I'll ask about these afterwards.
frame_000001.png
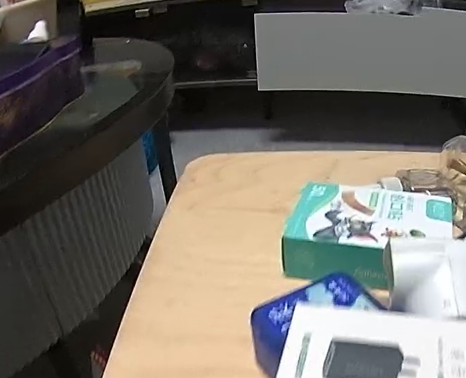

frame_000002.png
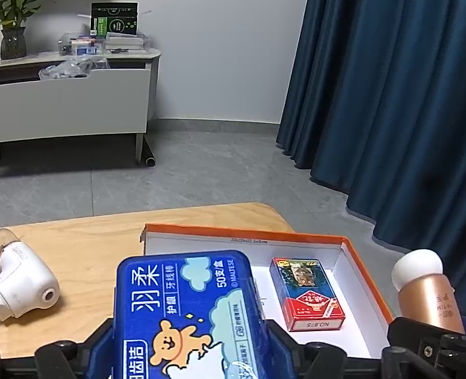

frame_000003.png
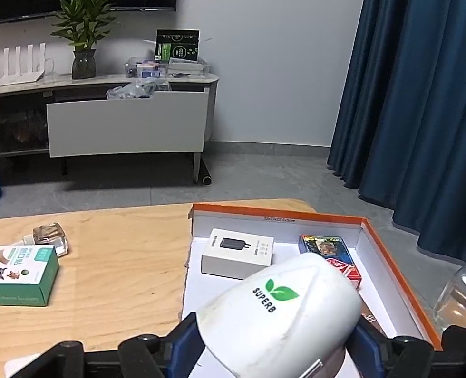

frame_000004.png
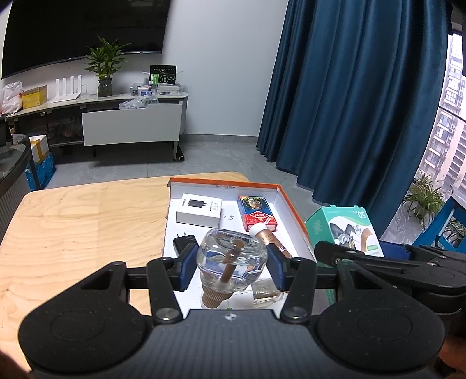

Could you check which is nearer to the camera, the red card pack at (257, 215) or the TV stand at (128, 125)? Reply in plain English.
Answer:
Of the red card pack at (257, 215) and the TV stand at (128, 125), the lower depth value goes to the red card pack.
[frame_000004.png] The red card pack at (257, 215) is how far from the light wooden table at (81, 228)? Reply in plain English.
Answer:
As the crow flies, the light wooden table at (81, 228) to the red card pack at (257, 215) is 32.6 cm.
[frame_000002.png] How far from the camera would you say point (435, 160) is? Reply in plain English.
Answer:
The depth of point (435, 160) is 104.7 cm.
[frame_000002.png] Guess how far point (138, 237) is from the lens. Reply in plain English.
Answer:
The camera is separated from point (138, 237) by 40.5 cm.
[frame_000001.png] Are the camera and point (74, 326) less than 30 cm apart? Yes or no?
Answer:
No.
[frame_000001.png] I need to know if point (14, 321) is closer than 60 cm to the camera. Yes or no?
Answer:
Yes.
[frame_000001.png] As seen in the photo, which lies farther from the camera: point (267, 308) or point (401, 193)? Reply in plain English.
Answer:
Looking at point (267, 308) and point (401, 193), the one further back is point (401, 193).
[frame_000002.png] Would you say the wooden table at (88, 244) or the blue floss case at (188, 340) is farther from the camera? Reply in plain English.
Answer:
Of the wooden table at (88, 244) and the blue floss case at (188, 340), the more remote from the camera is the wooden table.
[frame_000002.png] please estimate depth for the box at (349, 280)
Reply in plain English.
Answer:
The camera is separated from the box at (349, 280) by 37.3 cm.
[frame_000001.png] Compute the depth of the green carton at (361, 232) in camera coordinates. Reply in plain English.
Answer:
The green carton at (361, 232) appears at a camera distance of 28.3 cm.
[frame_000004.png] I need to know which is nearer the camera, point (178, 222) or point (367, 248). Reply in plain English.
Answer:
For point (178, 222) versus point (367, 248), closer to the camera is point (367, 248).
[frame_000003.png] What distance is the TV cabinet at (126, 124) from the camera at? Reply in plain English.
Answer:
Looking through the camera, the TV cabinet at (126, 124) is about 125.8 cm away.
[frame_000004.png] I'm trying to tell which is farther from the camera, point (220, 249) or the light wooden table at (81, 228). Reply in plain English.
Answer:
In terms of distance to the camera, between point (220, 249) and the light wooden table at (81, 228) the larger belongs to the light wooden table at (81, 228).
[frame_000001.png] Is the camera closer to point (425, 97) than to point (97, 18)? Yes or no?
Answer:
No.
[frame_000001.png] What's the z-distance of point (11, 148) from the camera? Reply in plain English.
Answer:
Point (11, 148) has a depth from the camera of 38.7 cm.
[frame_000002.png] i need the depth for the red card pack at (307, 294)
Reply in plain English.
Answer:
The camera depth at the red card pack at (307, 294) is 34.2 cm.
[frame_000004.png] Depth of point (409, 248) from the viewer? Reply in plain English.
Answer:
The depth of point (409, 248) is 15.2 cm.
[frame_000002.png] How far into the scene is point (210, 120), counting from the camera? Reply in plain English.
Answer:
Measured from the camera, point (210, 120) is 181.7 cm away.
